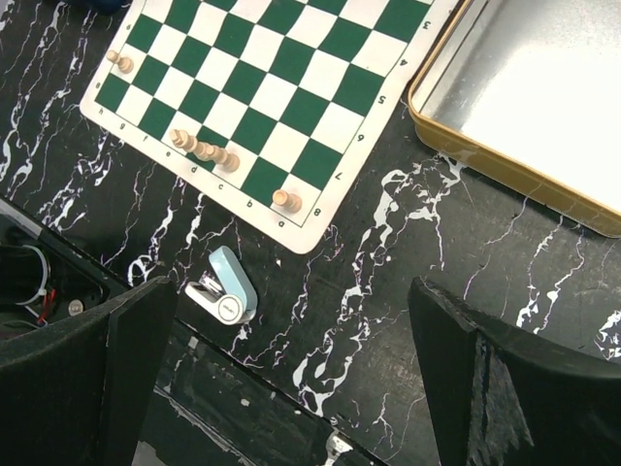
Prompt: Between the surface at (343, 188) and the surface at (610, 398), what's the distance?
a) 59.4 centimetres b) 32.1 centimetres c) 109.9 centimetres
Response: b

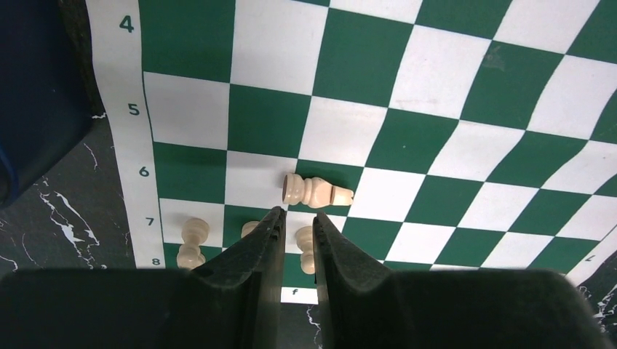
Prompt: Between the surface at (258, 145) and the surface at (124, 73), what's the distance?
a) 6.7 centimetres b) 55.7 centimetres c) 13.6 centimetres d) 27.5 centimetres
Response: a

